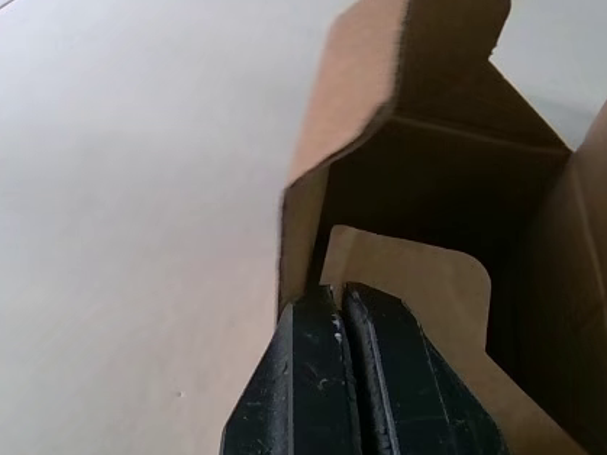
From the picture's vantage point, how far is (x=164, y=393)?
0.16 meters

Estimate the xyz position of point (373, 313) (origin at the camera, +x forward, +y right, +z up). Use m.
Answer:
(0.077, 0.009, -0.012)

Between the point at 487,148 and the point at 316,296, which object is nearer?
the point at 316,296

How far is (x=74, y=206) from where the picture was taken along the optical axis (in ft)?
0.68

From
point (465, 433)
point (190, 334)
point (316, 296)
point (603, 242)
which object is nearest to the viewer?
point (465, 433)

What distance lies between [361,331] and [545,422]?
0.132ft

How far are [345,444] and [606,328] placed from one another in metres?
0.08

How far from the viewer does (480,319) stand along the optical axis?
10.6 cm

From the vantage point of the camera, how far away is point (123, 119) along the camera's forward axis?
0.25 meters

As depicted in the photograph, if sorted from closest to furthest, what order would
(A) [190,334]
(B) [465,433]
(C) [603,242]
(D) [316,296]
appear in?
(B) [465,433] < (D) [316,296] < (C) [603,242] < (A) [190,334]

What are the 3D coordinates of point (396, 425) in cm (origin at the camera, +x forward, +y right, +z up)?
(6.0, 1.0, -2.1)

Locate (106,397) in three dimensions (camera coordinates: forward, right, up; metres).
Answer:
(0.157, -0.056, -0.048)

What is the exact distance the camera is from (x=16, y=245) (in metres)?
0.19

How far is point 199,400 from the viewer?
16.1cm

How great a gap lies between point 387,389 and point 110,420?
114 millimetres

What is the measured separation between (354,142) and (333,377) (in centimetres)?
3.0

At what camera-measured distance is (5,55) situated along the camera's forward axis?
264 mm

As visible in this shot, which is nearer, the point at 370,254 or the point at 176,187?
the point at 370,254

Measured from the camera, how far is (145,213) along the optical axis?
209 mm

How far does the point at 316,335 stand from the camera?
74mm

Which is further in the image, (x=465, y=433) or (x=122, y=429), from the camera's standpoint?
(x=122, y=429)

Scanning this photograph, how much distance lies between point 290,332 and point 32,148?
0.19 m

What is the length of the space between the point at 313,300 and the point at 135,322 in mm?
108
